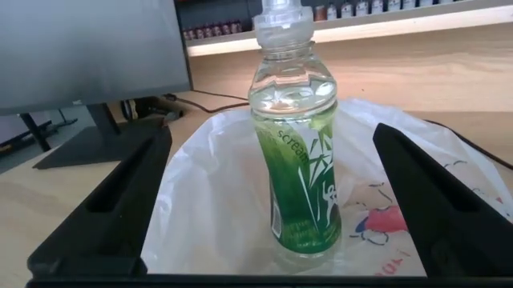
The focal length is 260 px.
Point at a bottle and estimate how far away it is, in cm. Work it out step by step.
Pixel: (298, 152)
Edges: (255, 129), (332, 127)
Size in the image = √((332 - 255)² + (129 - 127)²) = 77 px
Actual size ≈ 5.6 cm
Depth = focal length × actual size / size in the image = 260 × 5.6 / 77 = 18.9 cm
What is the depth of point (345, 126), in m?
0.261
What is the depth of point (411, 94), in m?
0.478
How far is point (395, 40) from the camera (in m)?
0.444
